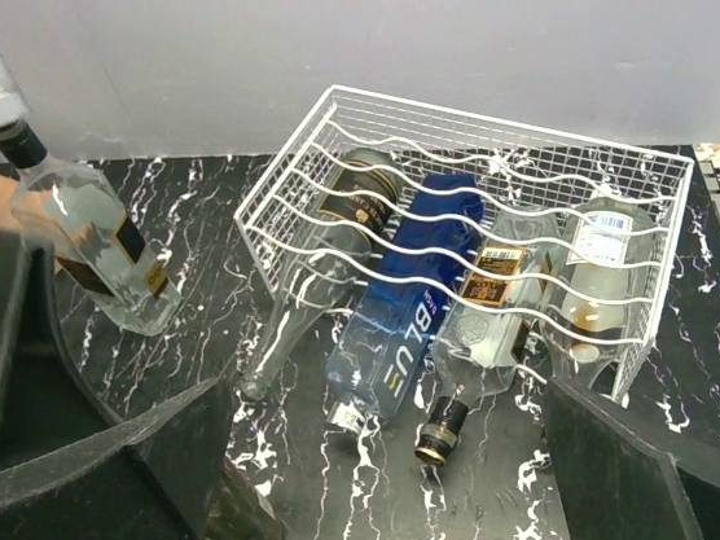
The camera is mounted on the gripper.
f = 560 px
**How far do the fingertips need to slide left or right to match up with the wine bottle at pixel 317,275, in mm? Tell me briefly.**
I'd say 71 mm to the left.

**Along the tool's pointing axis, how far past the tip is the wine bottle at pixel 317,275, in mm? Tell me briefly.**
I'd say 319 mm.

